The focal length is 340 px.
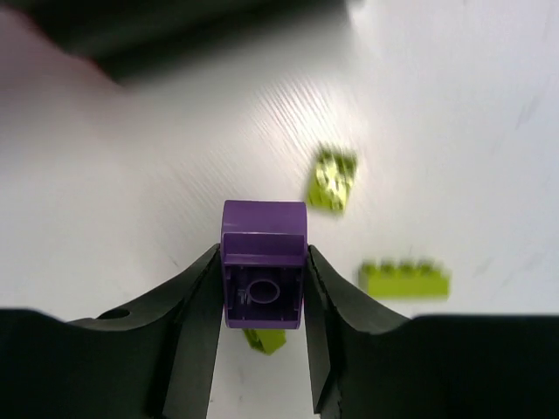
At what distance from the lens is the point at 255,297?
0.440 ft

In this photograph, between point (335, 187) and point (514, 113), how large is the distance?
162mm

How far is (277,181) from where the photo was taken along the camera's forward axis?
28.7 centimetres

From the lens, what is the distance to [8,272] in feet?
0.96

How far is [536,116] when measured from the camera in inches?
11.06

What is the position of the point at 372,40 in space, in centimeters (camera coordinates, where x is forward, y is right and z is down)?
(27.6, 7.5, -14.2)

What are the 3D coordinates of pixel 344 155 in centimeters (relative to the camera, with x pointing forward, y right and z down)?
(28.0, 5.3, -4.8)

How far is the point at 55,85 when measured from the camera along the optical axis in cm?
28.0

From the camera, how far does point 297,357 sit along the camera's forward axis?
30.0cm

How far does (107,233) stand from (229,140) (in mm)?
131

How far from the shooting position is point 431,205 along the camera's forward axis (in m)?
0.29

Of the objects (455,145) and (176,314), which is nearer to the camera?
(176,314)

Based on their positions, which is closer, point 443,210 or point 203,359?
point 203,359

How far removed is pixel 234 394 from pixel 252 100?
25.7 centimetres

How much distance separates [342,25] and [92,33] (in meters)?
0.19

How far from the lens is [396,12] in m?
0.27

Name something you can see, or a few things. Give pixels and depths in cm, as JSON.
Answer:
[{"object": "purple lego", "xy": [263, 229], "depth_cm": 12.8}]
